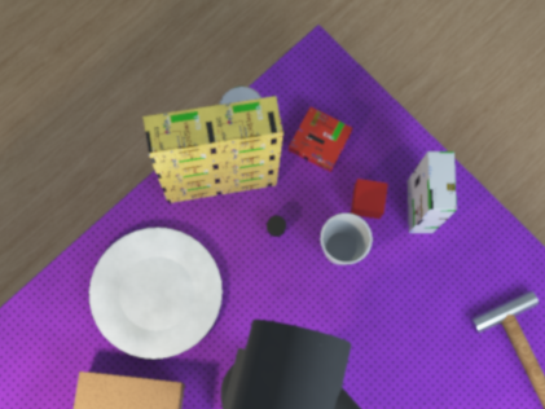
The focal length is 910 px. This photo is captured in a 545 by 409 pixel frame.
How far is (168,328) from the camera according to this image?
4.716 feet

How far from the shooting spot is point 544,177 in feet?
7.403

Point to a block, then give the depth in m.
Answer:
(369,198), 1.445 m

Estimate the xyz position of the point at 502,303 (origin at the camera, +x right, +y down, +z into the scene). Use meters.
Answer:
(0.371, 0.160, 1.449)

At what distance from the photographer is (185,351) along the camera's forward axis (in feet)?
4.705

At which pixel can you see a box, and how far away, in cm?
[215, 148], 122.7 cm

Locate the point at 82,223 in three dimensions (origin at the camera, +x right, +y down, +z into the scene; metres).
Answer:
(-0.455, 0.045, 2.201)

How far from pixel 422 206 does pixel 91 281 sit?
0.529m

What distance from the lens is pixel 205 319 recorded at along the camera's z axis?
56.38 inches

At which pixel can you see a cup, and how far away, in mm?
[346, 238], 1476 mm

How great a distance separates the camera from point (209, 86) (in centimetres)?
228.6

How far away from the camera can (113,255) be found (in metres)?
1.450

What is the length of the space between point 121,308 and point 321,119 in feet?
1.455

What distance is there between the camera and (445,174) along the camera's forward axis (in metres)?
1.323

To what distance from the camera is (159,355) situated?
55.71 inches

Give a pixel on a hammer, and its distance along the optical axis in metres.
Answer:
(532,366), 1.417 metres
